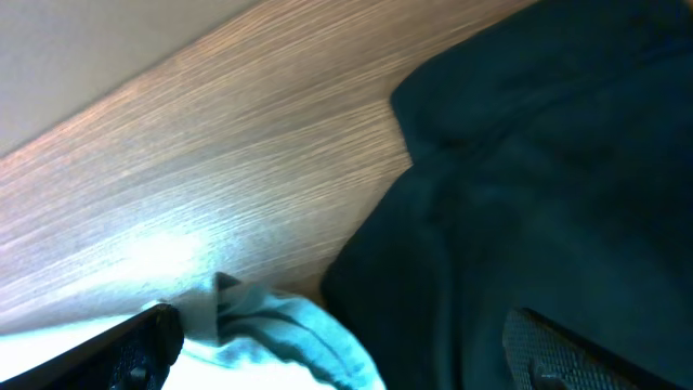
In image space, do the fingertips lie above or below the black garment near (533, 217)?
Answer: below
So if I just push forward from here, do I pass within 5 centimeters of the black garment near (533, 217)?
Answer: no
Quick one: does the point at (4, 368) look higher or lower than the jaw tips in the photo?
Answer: lower
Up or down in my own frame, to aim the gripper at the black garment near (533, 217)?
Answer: down
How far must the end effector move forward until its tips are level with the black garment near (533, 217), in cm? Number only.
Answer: 13.2
